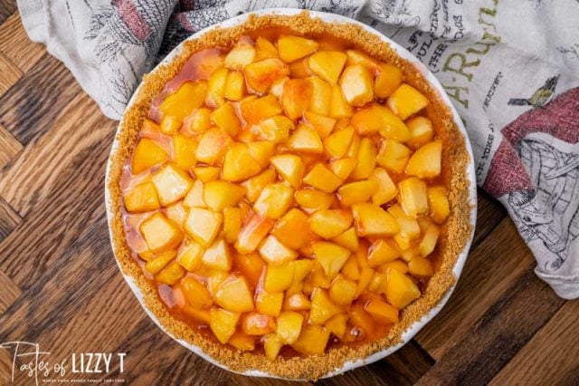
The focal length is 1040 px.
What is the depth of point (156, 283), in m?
0.697
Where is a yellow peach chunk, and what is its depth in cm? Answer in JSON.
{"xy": [374, 220], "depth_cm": 66.9}
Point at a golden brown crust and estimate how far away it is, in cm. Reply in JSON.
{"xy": [448, 237], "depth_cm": 69.4}
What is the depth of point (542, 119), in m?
0.762
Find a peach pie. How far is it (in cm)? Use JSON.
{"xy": [288, 196], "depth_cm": 66.9}
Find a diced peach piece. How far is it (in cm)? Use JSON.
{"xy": [185, 99], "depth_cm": 68.6}
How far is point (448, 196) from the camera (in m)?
0.693
